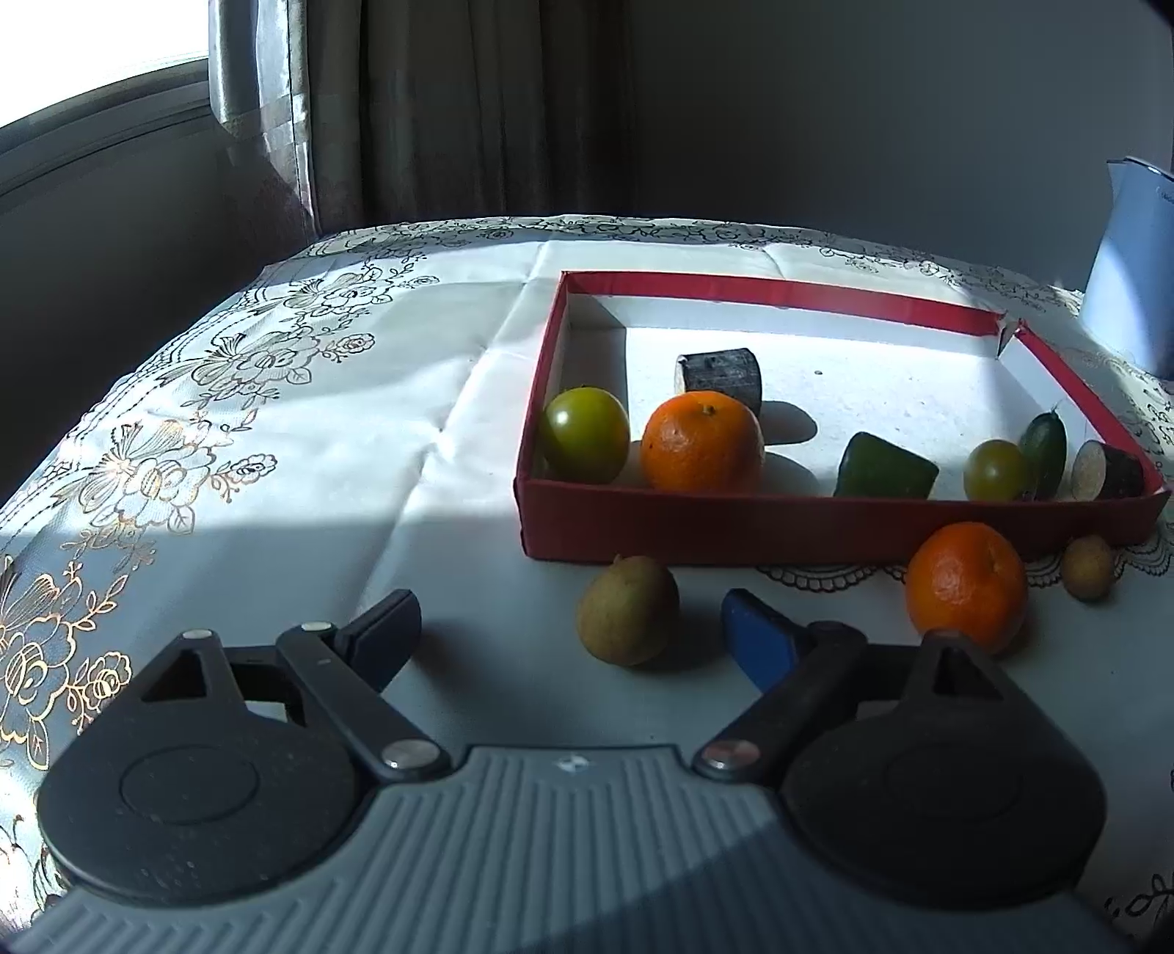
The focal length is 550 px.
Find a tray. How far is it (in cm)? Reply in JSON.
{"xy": [927, 376], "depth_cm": 27.6}
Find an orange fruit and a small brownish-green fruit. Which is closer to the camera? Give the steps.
Orange fruit: pixel (703, 439), depth ~ 17.3 cm
Small brownish-green fruit: pixel (625, 617), depth ~ 13.5 cm
Compare the depths: 13.5 < 17.3
Answer: small brownish-green fruit
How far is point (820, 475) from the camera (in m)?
0.209
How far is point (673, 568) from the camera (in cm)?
17.5
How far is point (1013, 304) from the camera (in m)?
0.424
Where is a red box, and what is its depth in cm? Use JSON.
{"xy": [569, 521], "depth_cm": 16.4}
